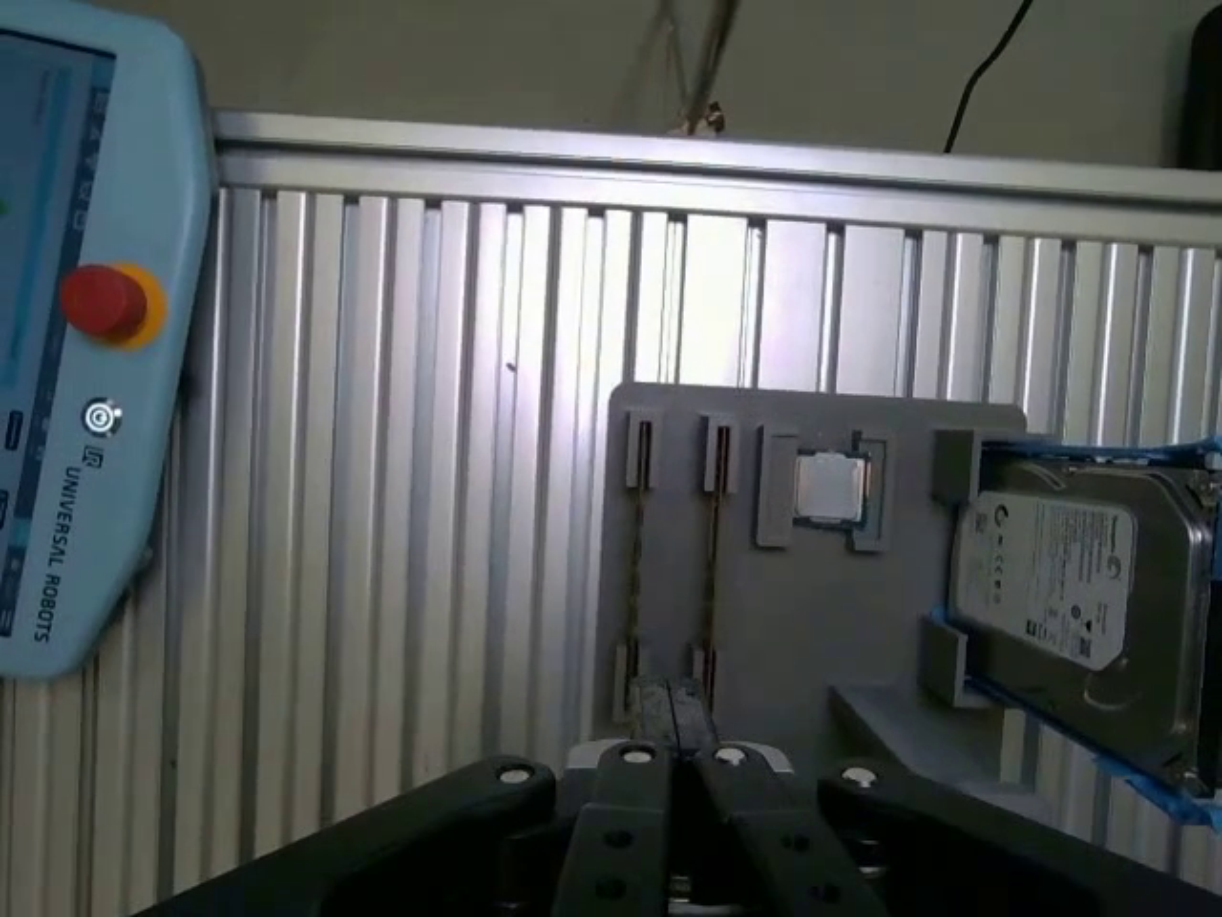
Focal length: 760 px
For the small square chip seen at <829, 490>, the width is 33 millimeters.
Between the silver hard drive seen at <1081, 574> and the light-blue teach pendant seen at <75, 346>, the more distant from the lens is the light-blue teach pendant.
The distance between the camera and the grey parts holder seen at <802, 621> comes out to 369 millimeters.
